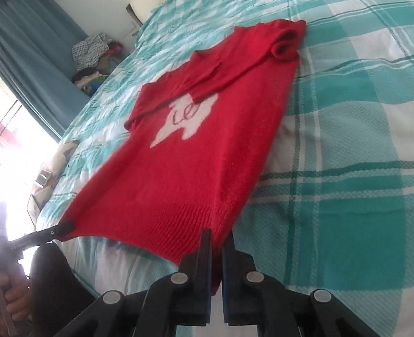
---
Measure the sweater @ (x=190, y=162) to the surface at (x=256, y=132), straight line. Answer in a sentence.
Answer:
The sweater @ (x=190, y=162) and the surface at (x=256, y=132) sit about 8.6 centimeters from each other.
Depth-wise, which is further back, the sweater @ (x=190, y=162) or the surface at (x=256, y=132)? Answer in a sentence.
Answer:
Between the sweater @ (x=190, y=162) and the surface at (x=256, y=132), the more distant from the lens is the sweater @ (x=190, y=162).
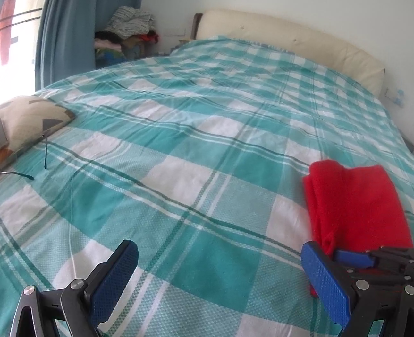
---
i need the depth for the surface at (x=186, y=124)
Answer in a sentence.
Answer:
Measured from the camera, the surface at (x=186, y=124) is 38.1 centimeters away.
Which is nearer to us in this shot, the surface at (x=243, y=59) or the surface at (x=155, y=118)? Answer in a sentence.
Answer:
In this photo, of the surface at (x=243, y=59) and the surface at (x=155, y=118), the one closer to the camera is the surface at (x=155, y=118).
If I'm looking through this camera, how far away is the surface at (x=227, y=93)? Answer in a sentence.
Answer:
The range from the camera to the surface at (x=227, y=93) is 60.4 centimeters.
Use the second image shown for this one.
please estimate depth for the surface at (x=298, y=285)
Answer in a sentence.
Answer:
The distance from the camera to the surface at (x=298, y=285) is 15.8 centimeters.
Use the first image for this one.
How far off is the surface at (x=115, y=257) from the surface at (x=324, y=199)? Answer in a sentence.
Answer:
The segment joining the surface at (x=324, y=199) and the surface at (x=115, y=257) has a length of 24.7 centimeters.
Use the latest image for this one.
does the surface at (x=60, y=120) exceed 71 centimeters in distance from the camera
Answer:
No
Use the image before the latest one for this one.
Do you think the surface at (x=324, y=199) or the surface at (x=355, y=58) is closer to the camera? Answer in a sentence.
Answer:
Of the surface at (x=324, y=199) and the surface at (x=355, y=58), the one in front from the camera's view is the surface at (x=324, y=199).
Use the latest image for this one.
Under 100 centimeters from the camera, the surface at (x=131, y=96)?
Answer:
Yes
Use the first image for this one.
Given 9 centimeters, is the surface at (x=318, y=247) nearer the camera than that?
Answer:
No
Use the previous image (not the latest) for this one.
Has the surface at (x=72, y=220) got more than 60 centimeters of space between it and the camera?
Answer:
No
